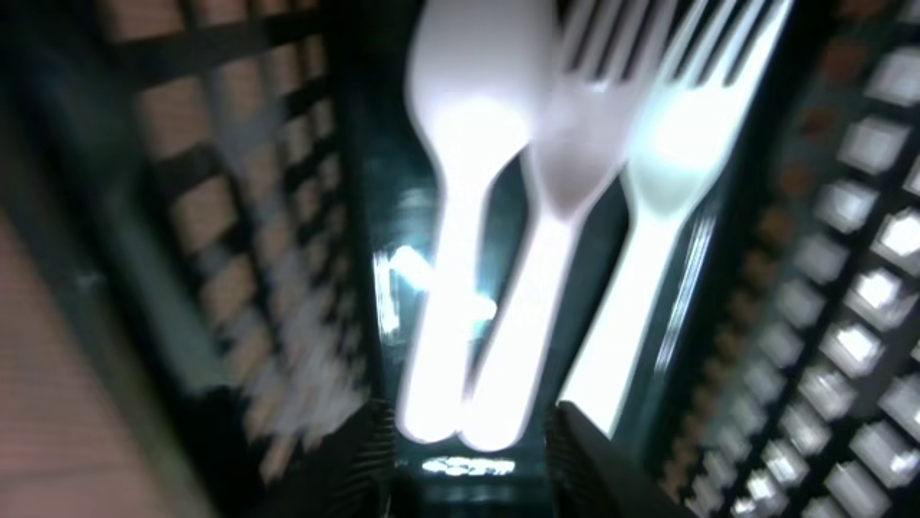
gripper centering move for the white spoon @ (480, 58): Right 0.2 inches, up 2.6 inches
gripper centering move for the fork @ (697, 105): Right 2.2 inches, up 2.2 inches
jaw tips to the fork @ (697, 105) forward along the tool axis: 1.8 inches
